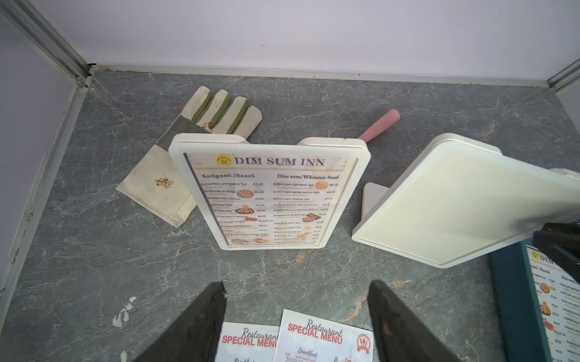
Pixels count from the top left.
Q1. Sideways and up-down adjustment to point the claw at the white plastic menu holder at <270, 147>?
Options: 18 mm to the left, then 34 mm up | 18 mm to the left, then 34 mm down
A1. 18 mm to the left, then 34 mm up

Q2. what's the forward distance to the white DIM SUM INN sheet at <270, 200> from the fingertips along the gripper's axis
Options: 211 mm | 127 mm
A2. 127 mm

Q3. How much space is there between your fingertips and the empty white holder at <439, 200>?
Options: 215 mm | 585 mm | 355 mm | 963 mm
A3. 215 mm

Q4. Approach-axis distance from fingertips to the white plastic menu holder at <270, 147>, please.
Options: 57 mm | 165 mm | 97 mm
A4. 97 mm

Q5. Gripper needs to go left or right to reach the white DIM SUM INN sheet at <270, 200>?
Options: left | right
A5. left

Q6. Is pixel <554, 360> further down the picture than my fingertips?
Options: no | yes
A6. yes

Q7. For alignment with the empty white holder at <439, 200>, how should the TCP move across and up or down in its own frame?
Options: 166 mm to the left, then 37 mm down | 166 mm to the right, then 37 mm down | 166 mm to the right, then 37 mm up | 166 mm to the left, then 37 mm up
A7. 166 mm to the right, then 37 mm down

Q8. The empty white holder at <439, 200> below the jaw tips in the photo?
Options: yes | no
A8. no

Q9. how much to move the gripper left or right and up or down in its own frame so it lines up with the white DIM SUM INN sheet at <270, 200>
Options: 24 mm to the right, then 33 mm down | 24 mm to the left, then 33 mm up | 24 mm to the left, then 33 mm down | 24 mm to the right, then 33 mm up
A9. 24 mm to the left, then 33 mm down

